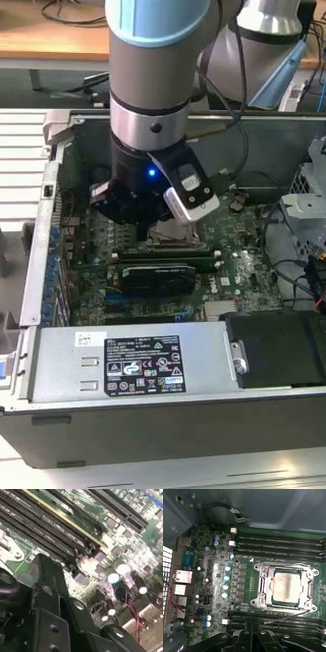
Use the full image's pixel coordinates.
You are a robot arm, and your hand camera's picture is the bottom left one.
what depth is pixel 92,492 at About 0.178 metres.
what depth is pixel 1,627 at About 0.108 metres.
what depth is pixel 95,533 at About 0.196 metres.
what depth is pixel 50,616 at About 0.098 metres.
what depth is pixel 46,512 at About 0.186 metres.
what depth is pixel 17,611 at About 0.111 metres.
